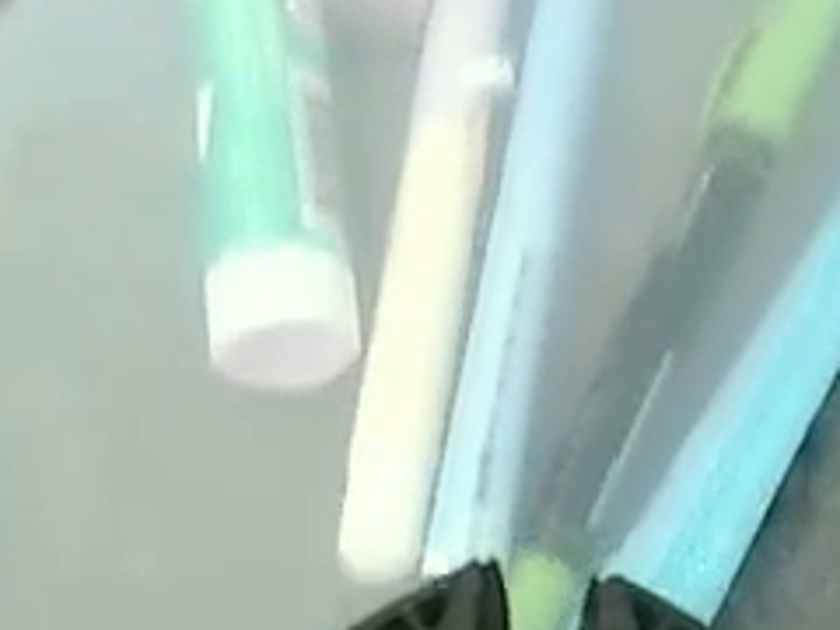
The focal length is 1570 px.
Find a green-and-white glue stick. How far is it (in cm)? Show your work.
Pixel: (278, 260)
Opposite edges: (196, 127), (331, 112)
Size in pixels = √((331 − 196)² + (127 − 112)²) = 136 px
Physical size ≈ 2.0 cm
Distance = focal length × physical size / size in pixels = 1570 × 2.0 / 136 = 23.1 cm
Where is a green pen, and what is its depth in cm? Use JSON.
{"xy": [768, 82], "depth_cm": 26.2}
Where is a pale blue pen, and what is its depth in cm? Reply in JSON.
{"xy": [481, 470], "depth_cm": 22.3}
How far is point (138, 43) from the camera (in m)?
0.249
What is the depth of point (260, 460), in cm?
21.8
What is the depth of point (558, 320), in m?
0.236
